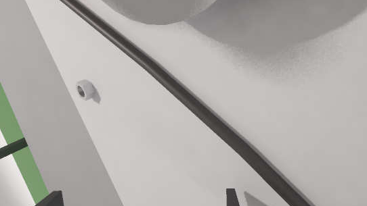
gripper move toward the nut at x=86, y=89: left by 5.7 cm, up by 4.8 cm and forward by 6.4 cm
